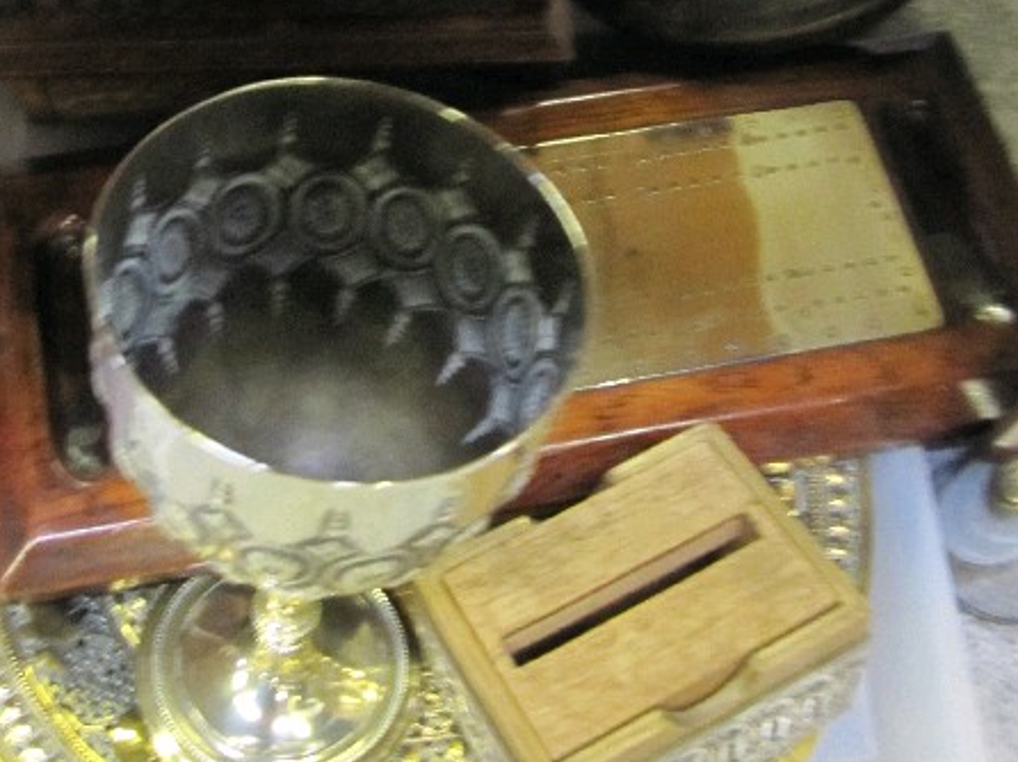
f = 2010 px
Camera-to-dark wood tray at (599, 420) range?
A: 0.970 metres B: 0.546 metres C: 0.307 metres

B

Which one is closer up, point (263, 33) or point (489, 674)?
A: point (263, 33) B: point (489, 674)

B

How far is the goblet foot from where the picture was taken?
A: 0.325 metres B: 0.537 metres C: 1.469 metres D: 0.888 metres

B

